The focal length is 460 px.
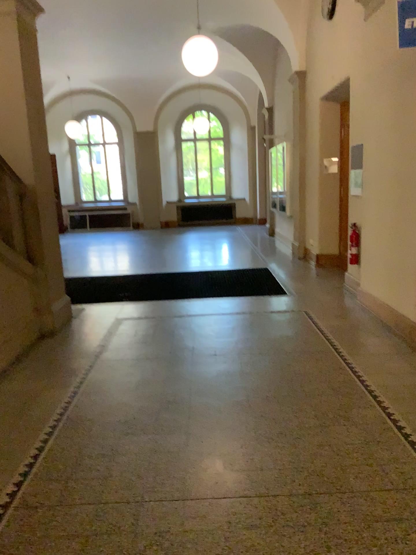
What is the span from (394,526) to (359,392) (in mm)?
1243

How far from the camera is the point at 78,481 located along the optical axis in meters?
2.33

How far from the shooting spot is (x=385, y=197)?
4395mm

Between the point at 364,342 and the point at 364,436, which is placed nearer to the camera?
the point at 364,436

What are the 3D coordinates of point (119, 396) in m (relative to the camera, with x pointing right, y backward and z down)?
(-0.62, -3.24, 0.88)

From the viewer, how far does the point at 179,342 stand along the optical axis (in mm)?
4297

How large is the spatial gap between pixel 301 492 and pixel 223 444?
0.55 m

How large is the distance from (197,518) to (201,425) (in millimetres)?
789

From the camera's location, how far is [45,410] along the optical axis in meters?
3.09

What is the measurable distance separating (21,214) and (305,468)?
134 inches

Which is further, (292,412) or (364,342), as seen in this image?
(364,342)

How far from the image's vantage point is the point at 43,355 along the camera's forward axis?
4121mm

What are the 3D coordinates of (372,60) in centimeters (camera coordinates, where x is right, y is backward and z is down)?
(165, -460, -210)

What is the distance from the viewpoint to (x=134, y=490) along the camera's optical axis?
225 cm

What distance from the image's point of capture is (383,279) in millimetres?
4492

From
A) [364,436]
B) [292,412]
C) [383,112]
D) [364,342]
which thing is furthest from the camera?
[383,112]

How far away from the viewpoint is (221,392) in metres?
3.25

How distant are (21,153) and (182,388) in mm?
2760

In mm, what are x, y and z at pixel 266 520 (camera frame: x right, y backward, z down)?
(260, -2020, 1088)

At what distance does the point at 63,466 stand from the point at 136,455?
1.28 feet

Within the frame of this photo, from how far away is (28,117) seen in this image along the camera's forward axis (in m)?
4.40

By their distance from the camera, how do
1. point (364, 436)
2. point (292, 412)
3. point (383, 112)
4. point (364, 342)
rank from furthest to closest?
point (383, 112), point (364, 342), point (292, 412), point (364, 436)
